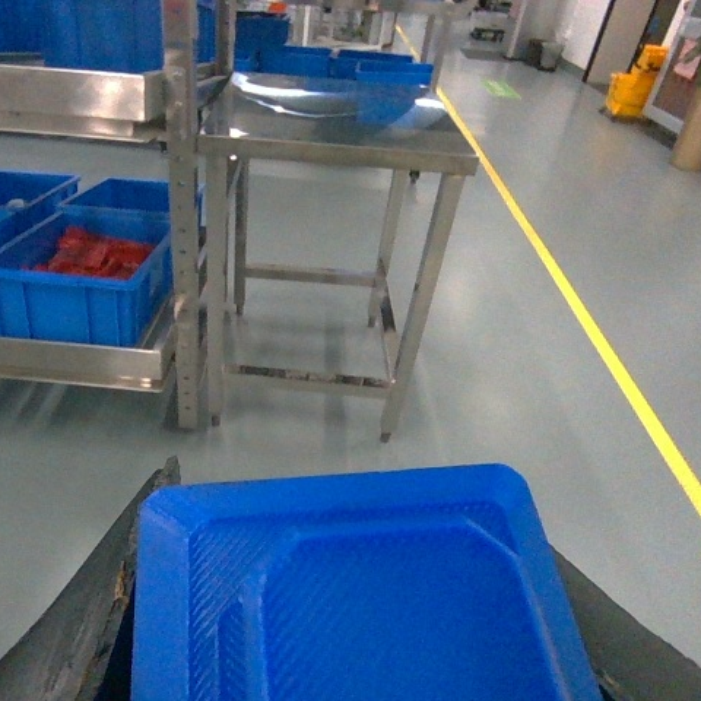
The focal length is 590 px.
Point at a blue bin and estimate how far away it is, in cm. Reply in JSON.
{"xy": [386, 584], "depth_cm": 6.3}
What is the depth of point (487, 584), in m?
0.064
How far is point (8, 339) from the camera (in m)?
1.255
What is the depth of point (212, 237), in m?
1.258
